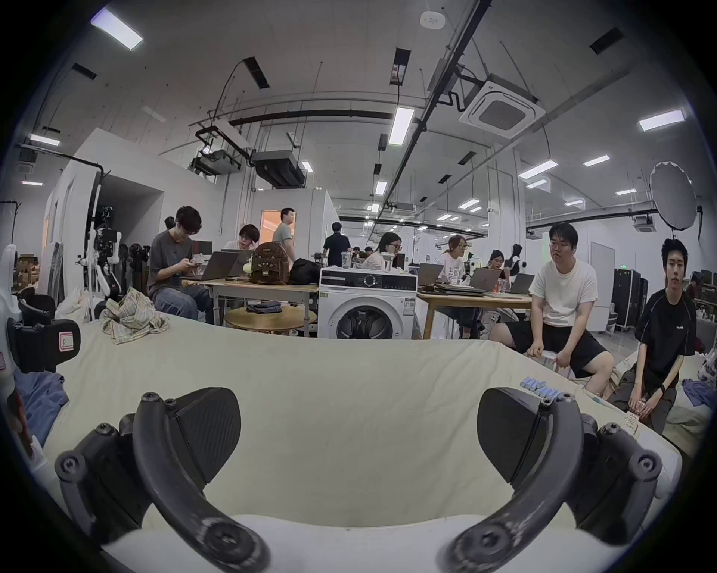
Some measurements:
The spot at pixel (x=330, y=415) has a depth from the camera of 0.39 meters.
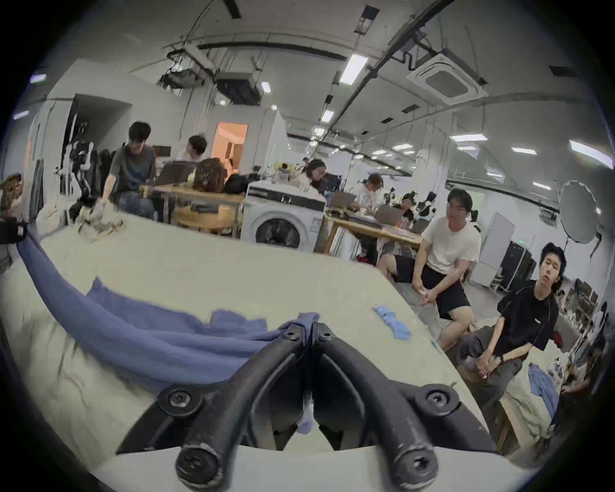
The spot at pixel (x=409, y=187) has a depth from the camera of 5.80 meters.
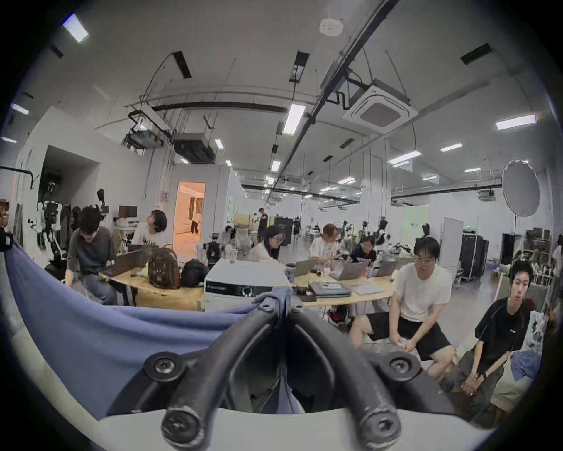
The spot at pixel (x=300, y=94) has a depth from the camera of 3.09 meters.
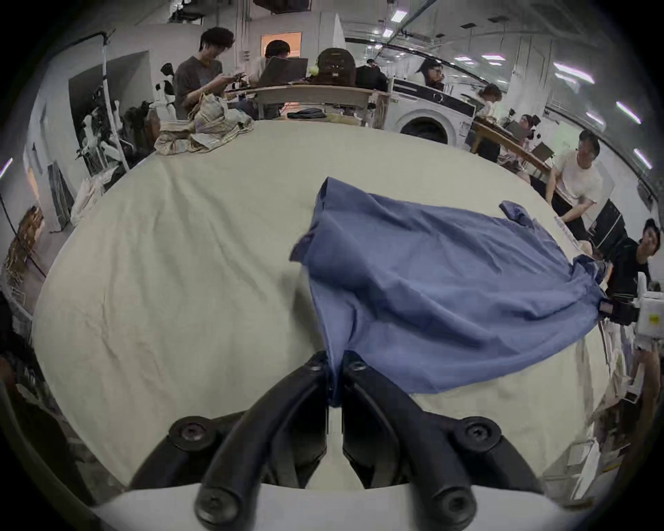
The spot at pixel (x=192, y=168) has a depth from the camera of 0.36 meters.
